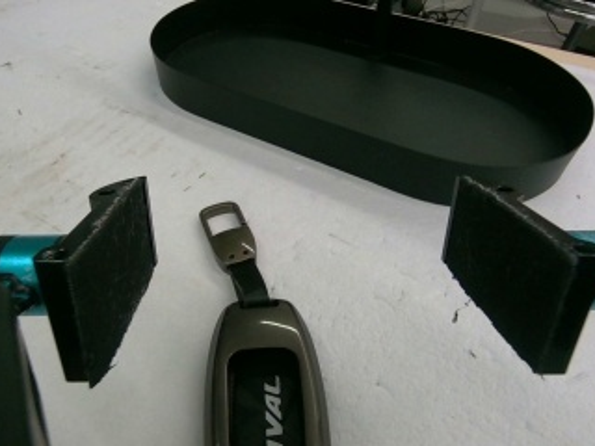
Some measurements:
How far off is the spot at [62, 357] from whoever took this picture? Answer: ~71 mm.
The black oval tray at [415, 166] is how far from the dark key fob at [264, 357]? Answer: ~126 mm.
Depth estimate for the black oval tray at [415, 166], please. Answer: ~214 mm.
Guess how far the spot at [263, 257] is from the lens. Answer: ~193 mm.
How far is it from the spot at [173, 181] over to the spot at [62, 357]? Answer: ~161 mm.
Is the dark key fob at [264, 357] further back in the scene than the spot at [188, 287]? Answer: No.
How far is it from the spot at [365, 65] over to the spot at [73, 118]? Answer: ~221 mm.
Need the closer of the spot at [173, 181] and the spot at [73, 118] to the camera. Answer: The spot at [173, 181].
